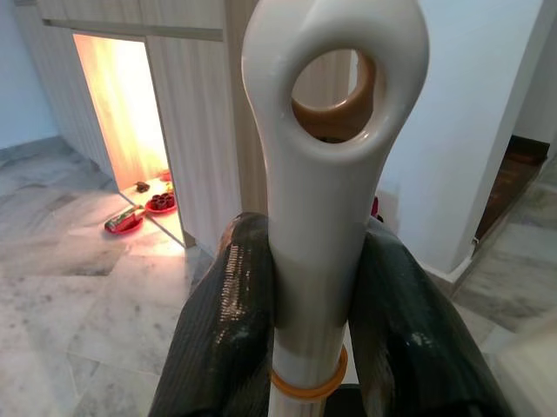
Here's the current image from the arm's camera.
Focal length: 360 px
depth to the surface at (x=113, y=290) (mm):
1175
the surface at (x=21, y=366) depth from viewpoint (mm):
944
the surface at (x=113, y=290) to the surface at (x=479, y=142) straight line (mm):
1175
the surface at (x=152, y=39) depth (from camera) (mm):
958
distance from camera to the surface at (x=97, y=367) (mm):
935
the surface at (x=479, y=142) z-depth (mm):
874
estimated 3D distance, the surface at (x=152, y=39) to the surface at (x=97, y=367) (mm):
895
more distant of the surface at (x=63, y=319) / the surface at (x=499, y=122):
surface at (x=63, y=319)
